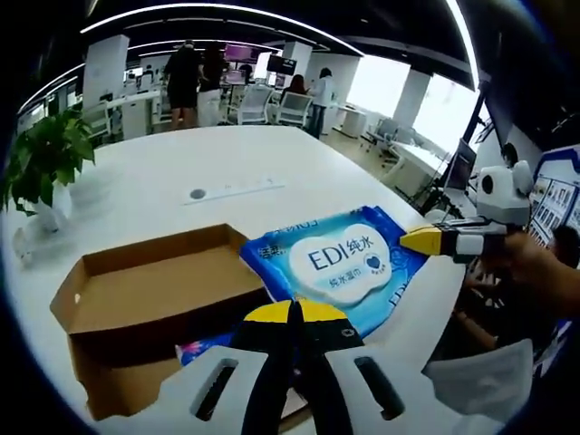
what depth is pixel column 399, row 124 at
Its depth is about 356 cm.
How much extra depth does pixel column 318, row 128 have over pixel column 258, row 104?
Pixel column 318, row 128 is farther by 129 cm.
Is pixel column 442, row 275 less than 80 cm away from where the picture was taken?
yes
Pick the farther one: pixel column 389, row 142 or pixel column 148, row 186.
The more distant is pixel column 389, row 142.
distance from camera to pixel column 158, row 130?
Roughly 226 cm.
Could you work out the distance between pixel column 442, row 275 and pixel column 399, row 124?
They're about 432 cm apart.
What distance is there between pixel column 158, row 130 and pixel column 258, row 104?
Looks like 172 cm.
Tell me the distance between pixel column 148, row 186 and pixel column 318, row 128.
That's roughly 368 cm.
